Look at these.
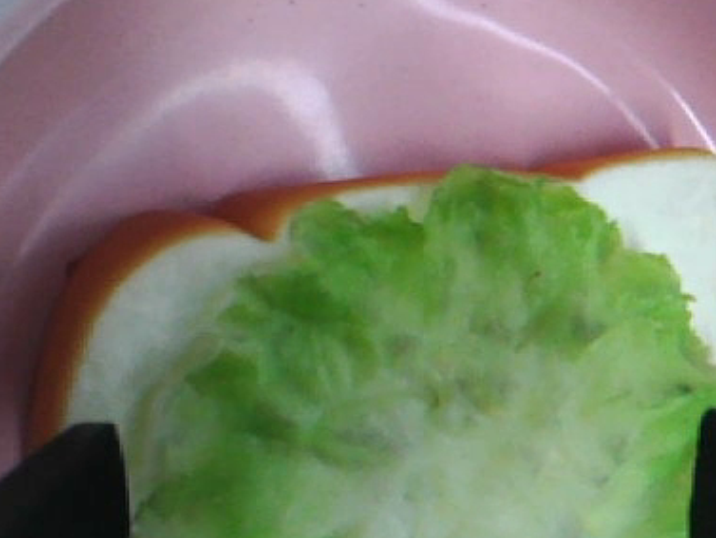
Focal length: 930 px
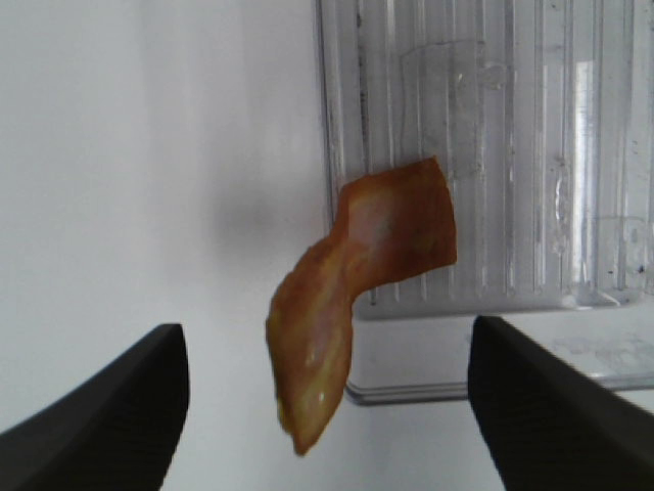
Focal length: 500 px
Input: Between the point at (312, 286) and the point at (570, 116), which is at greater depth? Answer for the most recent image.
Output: the point at (570, 116)
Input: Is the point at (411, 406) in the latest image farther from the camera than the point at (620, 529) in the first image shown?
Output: yes
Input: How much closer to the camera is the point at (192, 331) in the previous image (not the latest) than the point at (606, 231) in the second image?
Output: 5.9 centimetres
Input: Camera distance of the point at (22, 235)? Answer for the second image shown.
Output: around 19.7 centimetres
